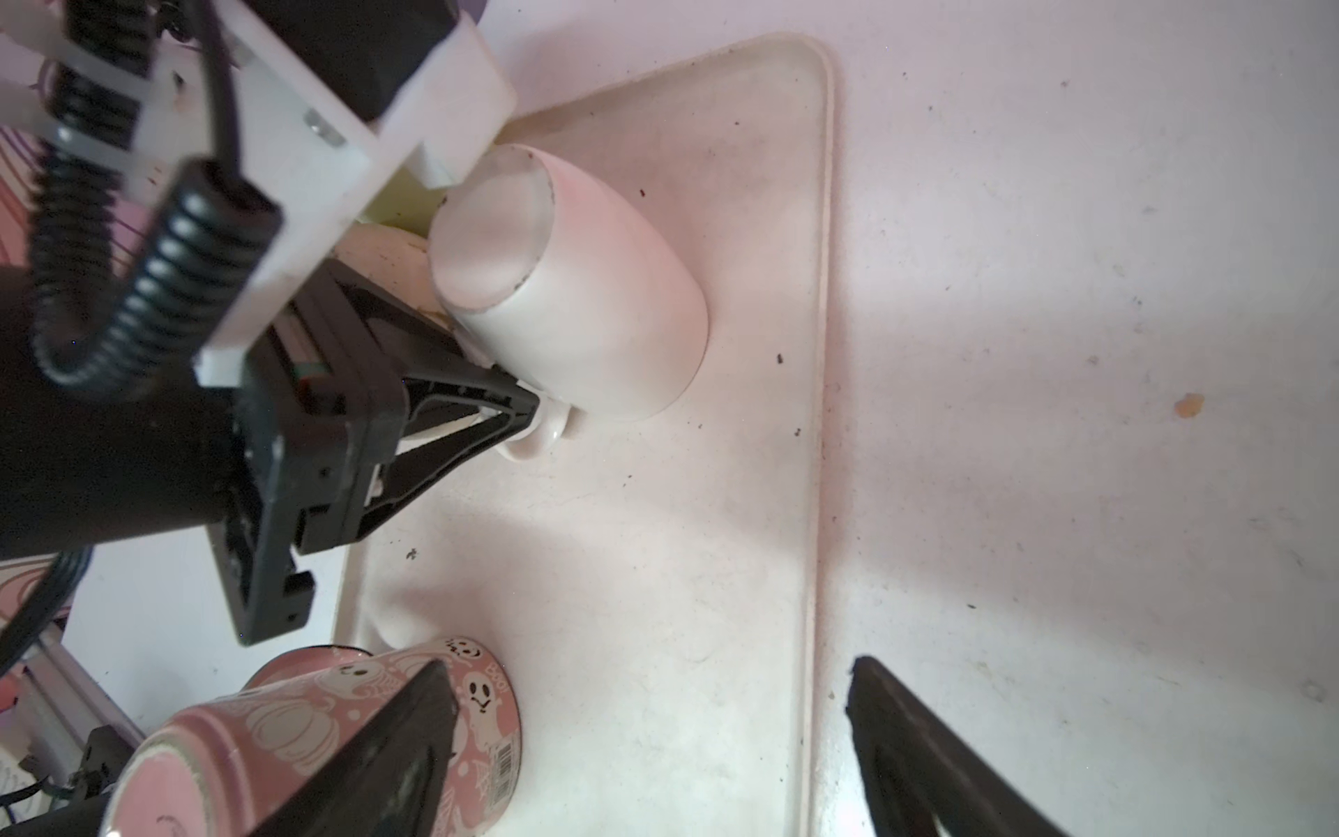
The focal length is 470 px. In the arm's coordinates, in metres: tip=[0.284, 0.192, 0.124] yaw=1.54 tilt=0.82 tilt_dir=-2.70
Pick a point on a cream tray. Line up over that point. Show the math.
Cream tray: pixel (724, 522)
Going straight down, the gripper lands at: (754, 611)
Error right in the picture ≈ -0.011 m
Error up in the picture ≈ 0.034 m
Picture right, in the arm's axes = (cos(yaw), sin(yaw)) = (cos(1.54), sin(1.54)) = (0.031, 1.000)
Picture up, in the arm's axes = (-sin(yaw), cos(yaw)) = (-1.000, 0.031)
Move = error right · picture right + error up · picture up = -0.011 · (0.031, 1.000) + 0.034 · (-1.000, 0.031) = (-0.034, -0.010) m
New position = tip + move = (0.284, 0.192) + (-0.034, -0.010) = (0.250, 0.182) m
Distance to move = √((-0.034)² + (-0.010)²) = 0.035 m
Lined up to begin with (within 0.02 m)? 0.035 ≥ 0.02, so no
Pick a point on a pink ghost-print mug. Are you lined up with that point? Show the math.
Pink ghost-print mug: pixel (326, 724)
Going straight down, the gripper lands at: (754, 611)
Error right in the picture ≈ -0.133 m
Error up in the picture ≈ -0.032 m
Picture right, in the arm's axes = (cos(yaw), sin(yaw)) = (cos(1.54), sin(1.54)) = (0.031, 1.000)
Picture up, in the arm's axes = (-sin(yaw), cos(yaw)) = (-1.000, 0.031)
Move = error right · picture right + error up · picture up = -0.133 · (0.031, 1.000) + (-0.032) · (-1.000, 0.031) = (0.028, -0.134) m
New position = tip + move = (0.284, 0.192) + (0.028, -0.134) = (0.312, 0.058) m
Distance to move = √(0.028² + (-0.134)²) = 0.137 m
Lined up (within 0.02 m)? 0.137 ≥ 0.02, so no
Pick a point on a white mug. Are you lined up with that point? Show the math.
White mug: pixel (579, 290)
Going straight down, the gripper lands at: (754, 611)
Error right in the picture ≈ -0.032 m
Error up in the picture ≈ 0.100 m
Picture right, in the arm's axes = (cos(yaw), sin(yaw)) = (cos(1.54), sin(1.54)) = (0.031, 1.000)
Picture up, in the arm's axes = (-sin(yaw), cos(yaw)) = (-1.000, 0.031)
Move = error right · picture right + error up · picture up = -0.032 · (0.031, 1.000) + 0.100 · (-1.000, 0.031) = (-0.101, -0.029) m
New position = tip + move = (0.284, 0.192) + (-0.101, -0.029) = (0.183, 0.163) m
Distance to move = √((-0.101)² + (-0.029)²) = 0.105 m
Lined up (within 0.02 m)? 0.105 ≥ 0.02, so no
